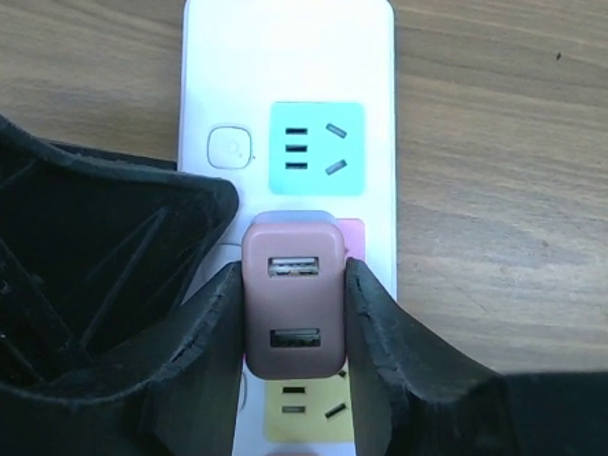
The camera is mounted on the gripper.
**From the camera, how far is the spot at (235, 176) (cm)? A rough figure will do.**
approx. 19 cm

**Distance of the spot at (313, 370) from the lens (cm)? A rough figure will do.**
approx. 8 cm

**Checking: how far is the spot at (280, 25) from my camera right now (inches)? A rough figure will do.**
approx. 8 in

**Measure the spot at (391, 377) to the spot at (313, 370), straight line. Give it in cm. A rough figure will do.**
approx. 5 cm

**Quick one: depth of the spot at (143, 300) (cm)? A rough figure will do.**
approx. 15 cm

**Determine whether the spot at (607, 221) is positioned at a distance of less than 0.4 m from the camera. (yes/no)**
yes

